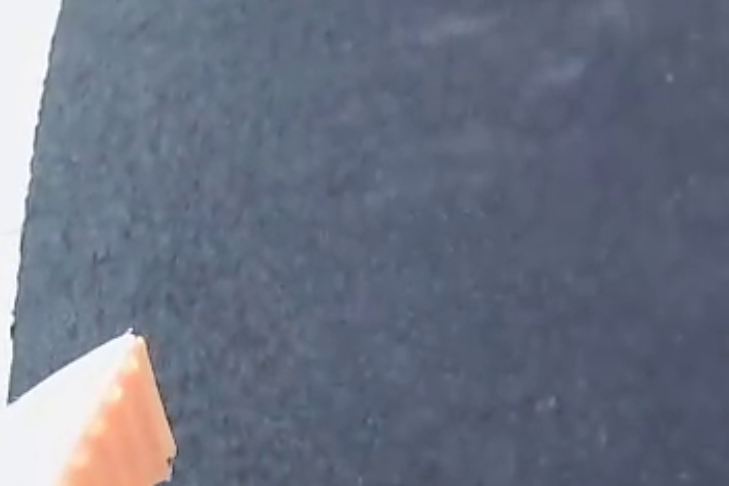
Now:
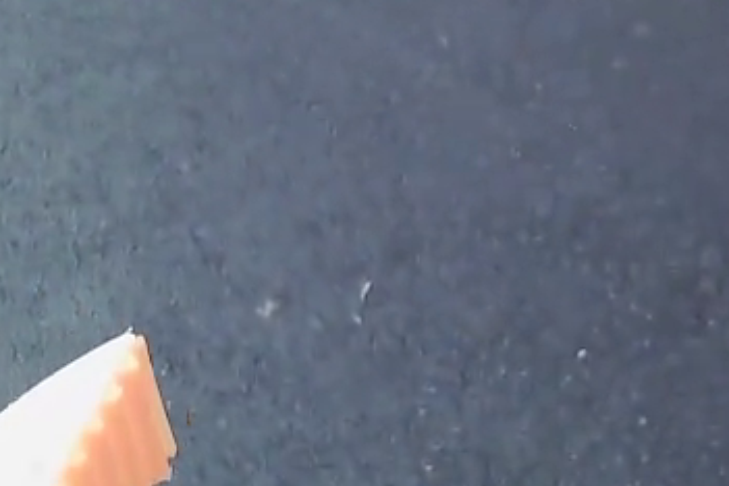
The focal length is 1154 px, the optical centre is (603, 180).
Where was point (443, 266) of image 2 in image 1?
out of view
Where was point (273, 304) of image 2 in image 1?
out of view
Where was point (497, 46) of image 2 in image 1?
out of view
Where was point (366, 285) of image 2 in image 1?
out of view
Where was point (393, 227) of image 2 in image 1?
out of view
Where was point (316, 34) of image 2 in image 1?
out of view
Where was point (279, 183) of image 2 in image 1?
out of view
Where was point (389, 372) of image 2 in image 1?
out of view
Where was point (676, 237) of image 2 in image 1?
out of view
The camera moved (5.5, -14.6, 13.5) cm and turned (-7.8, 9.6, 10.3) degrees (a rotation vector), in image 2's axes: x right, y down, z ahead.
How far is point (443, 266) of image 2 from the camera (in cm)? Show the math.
Match in image 1: out of view, so can't triangulate
Depth by eye: about 28.6 cm
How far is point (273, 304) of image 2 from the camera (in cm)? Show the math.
Match in image 1: out of view, so can't triangulate
Depth by eye: about 28.1 cm
